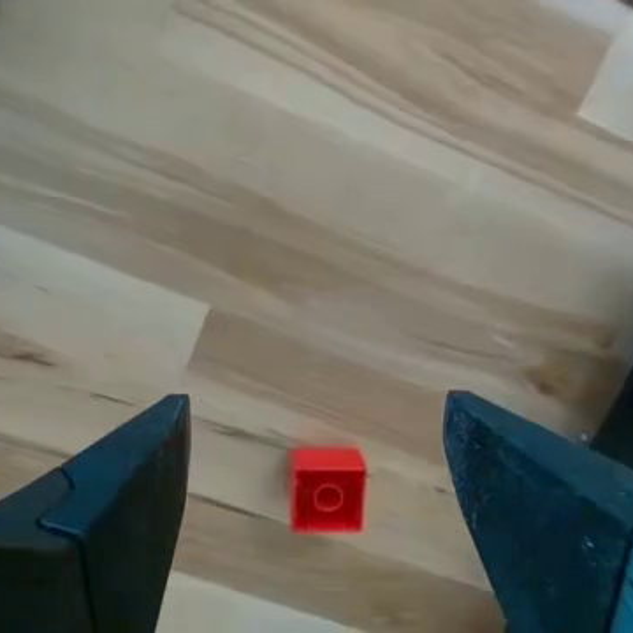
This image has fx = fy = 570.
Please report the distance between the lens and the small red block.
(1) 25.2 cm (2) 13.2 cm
1
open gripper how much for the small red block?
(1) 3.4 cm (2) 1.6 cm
1
